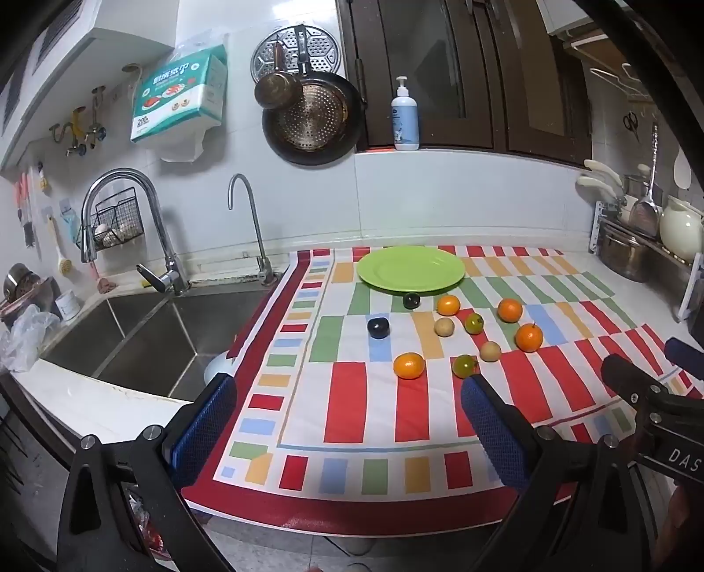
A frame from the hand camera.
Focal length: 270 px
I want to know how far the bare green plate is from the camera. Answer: 0.549 metres
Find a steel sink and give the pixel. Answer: [145, 335]
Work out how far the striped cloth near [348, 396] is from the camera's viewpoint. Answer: 0.288 metres
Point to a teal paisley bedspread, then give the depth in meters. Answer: Can't see any teal paisley bedspread
